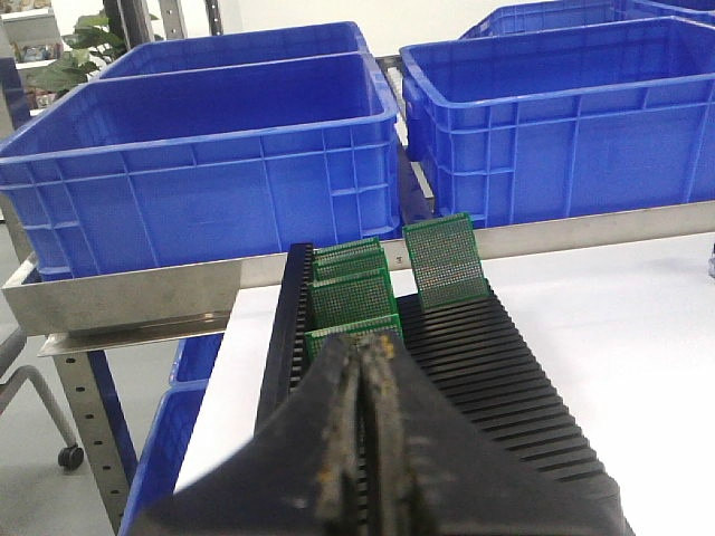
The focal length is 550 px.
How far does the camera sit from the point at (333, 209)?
The depth is 60.3 cm.
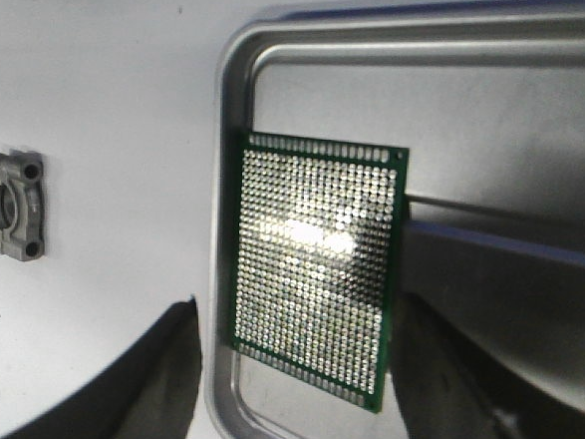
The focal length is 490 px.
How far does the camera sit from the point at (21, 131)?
The depth is 25.5 cm.
